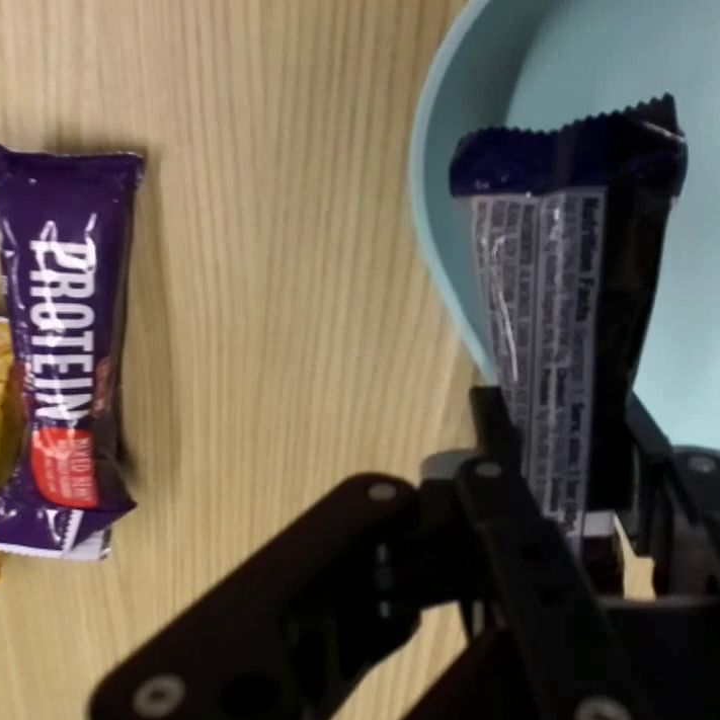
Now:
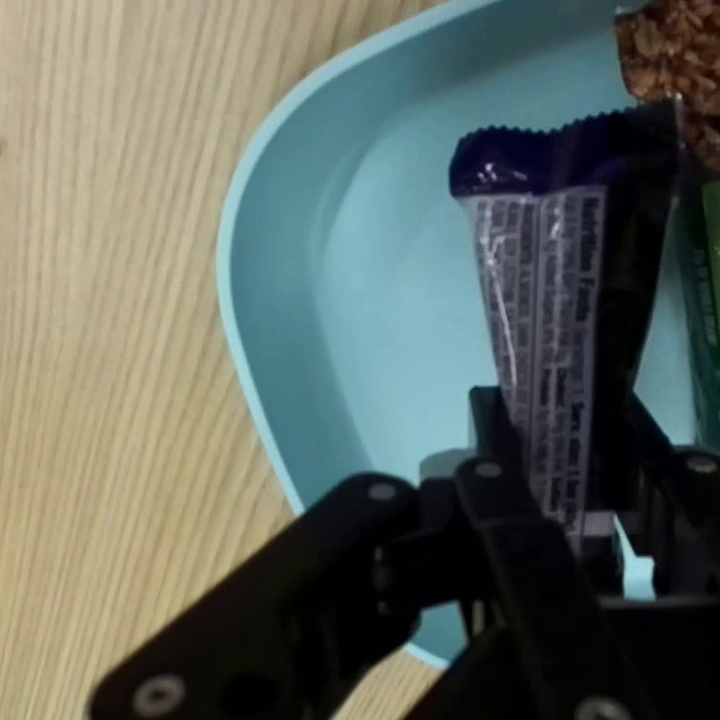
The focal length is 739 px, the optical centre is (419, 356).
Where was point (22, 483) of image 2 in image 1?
[230, 472]
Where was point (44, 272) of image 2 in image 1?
[219, 263]
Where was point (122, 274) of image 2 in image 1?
[294, 246]
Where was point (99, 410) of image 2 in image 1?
[293, 384]
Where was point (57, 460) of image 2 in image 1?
[260, 442]
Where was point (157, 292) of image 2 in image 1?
[331, 255]
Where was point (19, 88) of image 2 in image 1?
[169, 87]
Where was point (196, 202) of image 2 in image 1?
[357, 156]
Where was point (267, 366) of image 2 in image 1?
[467, 293]
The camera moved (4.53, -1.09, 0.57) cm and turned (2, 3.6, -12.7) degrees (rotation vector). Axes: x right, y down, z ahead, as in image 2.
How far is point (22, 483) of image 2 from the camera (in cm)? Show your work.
In image 1: (230, 472)
Lens distortion: small
With the camera's turn undone = (230, 472) rotated by (-2, -3.6, 12.7) degrees = (154, 450)
Parallax in x = 154 - 22 = 132 px
Pixels from centre = 154 - 419 = -265 px
Depth = (focal length * move right - pixels from centre * move ahead) / parallax = (739 * 4.53 - (-265) * 0.57) / 132 = (3347.67 - (-151.05)) / 132 = 3498.72 / 132 = 26.5 cm
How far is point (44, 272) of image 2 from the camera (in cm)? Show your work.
In image 1: (219, 263)
Lens distortion: small
With the camera's turn undone = (219, 263) rotated by (-2, -3.6, 12.7) degrees = (193, 240)
Parallax in x = 193 - 44 = 149 px
Pixels from centre = 193 - 419 = -226 px
Depth = (focal length * move right - pixels from centre * move ahead) / parallax = (739 * 4.53 - (-226) * 0.57) / 149 = (3347.67 - (-128.82)) / 149 = 3476.49 / 149 = 23.3 cm
